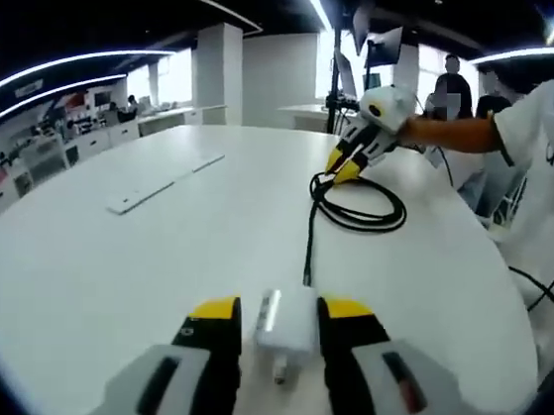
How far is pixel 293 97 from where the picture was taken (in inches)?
168.95

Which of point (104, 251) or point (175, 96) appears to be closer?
point (104, 251)

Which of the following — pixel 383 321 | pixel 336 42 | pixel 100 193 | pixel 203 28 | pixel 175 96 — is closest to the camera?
pixel 383 321

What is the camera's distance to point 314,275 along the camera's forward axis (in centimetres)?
18.2

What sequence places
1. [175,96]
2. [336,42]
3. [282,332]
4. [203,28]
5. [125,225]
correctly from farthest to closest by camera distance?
[175,96]
[203,28]
[336,42]
[125,225]
[282,332]

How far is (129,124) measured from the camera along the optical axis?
1796 mm

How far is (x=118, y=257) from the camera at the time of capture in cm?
18.1

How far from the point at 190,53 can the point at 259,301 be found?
5758 millimetres

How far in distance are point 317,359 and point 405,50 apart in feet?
17.279

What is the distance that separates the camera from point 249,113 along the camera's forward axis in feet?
15.782

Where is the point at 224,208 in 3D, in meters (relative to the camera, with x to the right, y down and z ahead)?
(-0.071, 0.002, 0.279)

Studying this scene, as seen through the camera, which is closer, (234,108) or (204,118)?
(204,118)

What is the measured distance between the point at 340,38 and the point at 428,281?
1.079 m

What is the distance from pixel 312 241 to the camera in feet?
0.695

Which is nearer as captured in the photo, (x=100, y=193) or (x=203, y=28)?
(x=100, y=193)

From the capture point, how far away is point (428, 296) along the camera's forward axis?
14.7 cm

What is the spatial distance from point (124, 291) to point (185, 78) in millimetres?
5663

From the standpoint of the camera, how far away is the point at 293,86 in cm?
416.8

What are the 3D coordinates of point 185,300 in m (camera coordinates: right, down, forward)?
(-0.076, 0.079, 0.151)

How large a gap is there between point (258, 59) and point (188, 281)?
536.2 centimetres

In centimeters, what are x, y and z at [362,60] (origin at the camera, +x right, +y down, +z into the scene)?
(169.1, -287.9, 312.2)

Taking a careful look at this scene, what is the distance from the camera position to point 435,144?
29.9cm

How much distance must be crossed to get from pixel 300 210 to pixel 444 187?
1.243 feet
